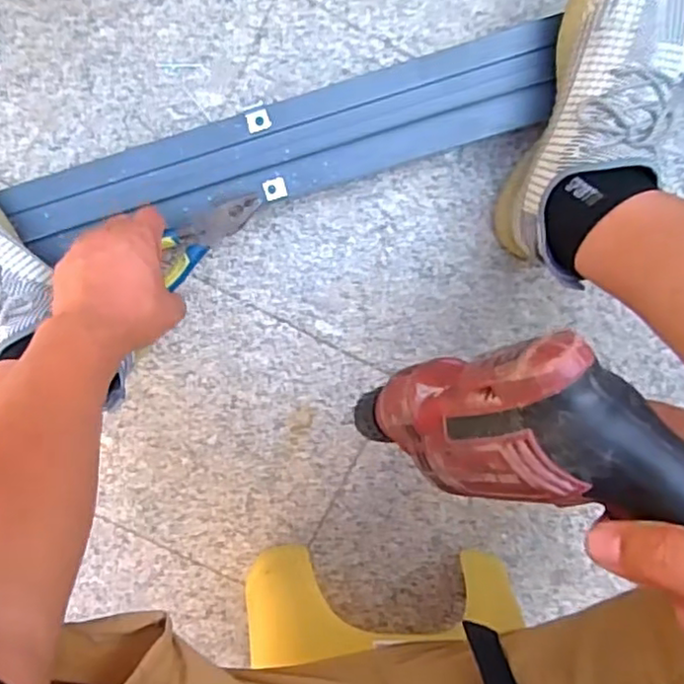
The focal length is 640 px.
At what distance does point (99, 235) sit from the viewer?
0.528 m

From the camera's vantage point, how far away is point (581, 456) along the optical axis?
0.281m

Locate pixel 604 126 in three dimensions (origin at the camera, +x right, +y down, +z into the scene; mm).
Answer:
(216, -177, 569)

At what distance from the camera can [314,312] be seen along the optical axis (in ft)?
2.314

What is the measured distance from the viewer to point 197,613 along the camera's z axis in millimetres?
739

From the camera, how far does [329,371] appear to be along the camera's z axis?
71.5cm

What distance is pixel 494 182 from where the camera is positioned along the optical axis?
2.321ft

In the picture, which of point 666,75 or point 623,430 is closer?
point 623,430

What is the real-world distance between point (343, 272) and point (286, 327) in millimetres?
85

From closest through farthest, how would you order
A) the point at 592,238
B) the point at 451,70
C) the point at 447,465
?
the point at 447,465, the point at 592,238, the point at 451,70

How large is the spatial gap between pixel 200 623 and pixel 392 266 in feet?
1.548

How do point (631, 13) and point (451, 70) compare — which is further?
point (451, 70)

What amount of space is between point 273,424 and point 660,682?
45.2 cm

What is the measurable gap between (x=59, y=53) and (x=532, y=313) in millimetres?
569

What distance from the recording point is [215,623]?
74.2 centimetres

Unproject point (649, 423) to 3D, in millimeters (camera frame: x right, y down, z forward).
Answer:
(127, 35, 278)

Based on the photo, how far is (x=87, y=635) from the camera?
35.2 centimetres

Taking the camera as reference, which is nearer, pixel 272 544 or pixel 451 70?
pixel 451 70

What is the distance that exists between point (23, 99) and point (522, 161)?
513mm

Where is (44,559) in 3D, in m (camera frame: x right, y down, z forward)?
(-0.144, 0.105, 0.295)

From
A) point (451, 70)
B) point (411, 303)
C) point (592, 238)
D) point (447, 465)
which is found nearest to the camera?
point (447, 465)

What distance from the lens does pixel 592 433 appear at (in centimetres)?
28.0

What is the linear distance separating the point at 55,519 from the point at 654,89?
567mm
